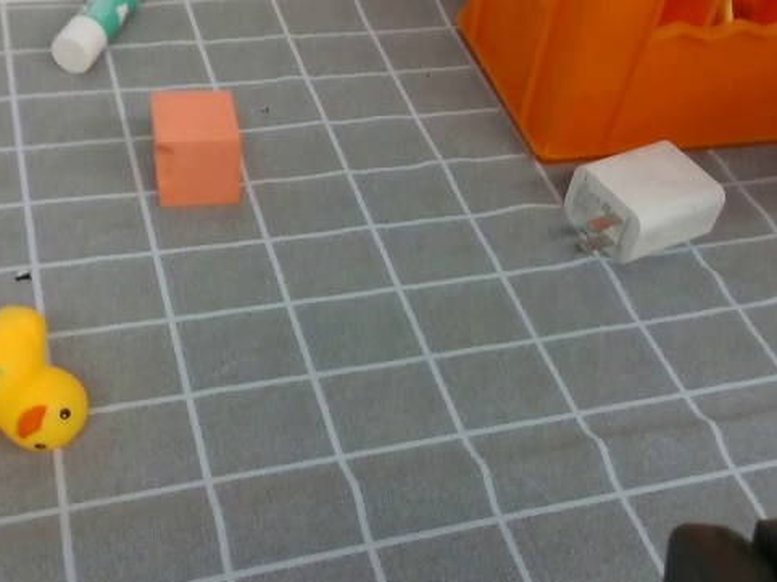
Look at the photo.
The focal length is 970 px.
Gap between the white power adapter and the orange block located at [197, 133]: 153 millimetres
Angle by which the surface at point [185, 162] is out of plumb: 2 degrees
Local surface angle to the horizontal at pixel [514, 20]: 88 degrees
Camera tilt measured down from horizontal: 44 degrees
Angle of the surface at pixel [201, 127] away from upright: 88 degrees
